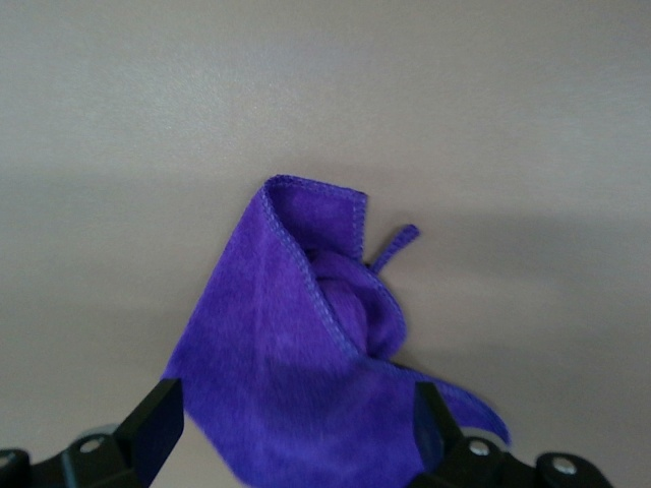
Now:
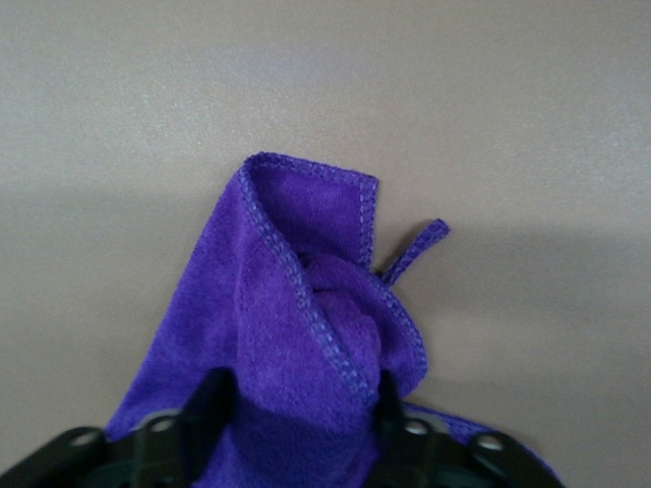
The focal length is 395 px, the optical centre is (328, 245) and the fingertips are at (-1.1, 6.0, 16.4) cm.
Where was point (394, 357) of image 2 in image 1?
[382, 325]
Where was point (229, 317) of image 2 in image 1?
[250, 297]
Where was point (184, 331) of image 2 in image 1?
[214, 307]
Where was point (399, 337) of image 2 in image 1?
[384, 310]
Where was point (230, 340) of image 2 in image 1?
[250, 313]
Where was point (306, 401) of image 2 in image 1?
[311, 357]
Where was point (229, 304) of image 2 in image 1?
[250, 287]
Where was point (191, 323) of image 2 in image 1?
[219, 301]
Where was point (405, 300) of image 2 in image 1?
[388, 283]
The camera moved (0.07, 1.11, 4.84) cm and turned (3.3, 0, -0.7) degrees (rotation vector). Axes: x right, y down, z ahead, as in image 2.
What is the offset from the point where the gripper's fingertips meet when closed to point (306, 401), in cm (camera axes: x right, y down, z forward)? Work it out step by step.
Match in image 1: (311, 357)
Lens distortion: small
With the camera's turn undone = (311, 357) rotated by (-3.3, 0, 0.7) degrees = (309, 382)
Shift in y = 382 - 401 = -19 px
Pixels from centre = 382 - 245 = 137 px
Depth = (focal length * move down - pixels from centre * move ahead) / shift = (395 * 1.11 - 137 * 4.84) / (-19) = (438.45 - 663.08) / (-19) = -224.63 / (-19) = 11.8 cm
Right of the camera = (x - centre x) * depth / focal length = (306 - 328) * 11.8 / 395 = -0.7 cm
Down from the camera = (y - centre y) * depth / focal length = (401 - 245) * 11.8 / 395 = 4.7 cm
Offset = (right, down, depth) - fingertips = (-0.7, 4.7, 11.8) - (-1.1, 6.0, 16.4) = (0.4, -1.3, -4.6) cm
Between the fingers? maybe
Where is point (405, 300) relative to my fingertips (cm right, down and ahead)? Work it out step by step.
Match in image 1: (388, 283)
Lens distortion: small
With the camera's turn undone = (388, 283) rotated by (-3.3, 0, 0.7) degrees = (388, 307)
Shift in x = 388 - 405 = -17 px
Pixels from centre = 388 - 328 = 60 px
Depth = (focal length * move right - pixels from centre * move ahead) / shift = (395 * 0.07 - 60 * 4.84) / (-17) = (27.65 - 290.4) / (-17) = -262.75 / (-17) = 15.5 cm
Right of the camera = (x - centre x) * depth / focal length = (405 - 328) * 15.5 / 395 = 3.0 cm
Down from the camera = (y - centre y) * depth / focal length = (300 - 245) * 15.5 / 395 = 2.2 cm
Offset = (right, down, depth) - fingertips = (3.0, 2.2, 15.5) - (-1.1, 6.0, 16.4) = (4.1, -3.8, -0.9) cm
Between the fingers? no
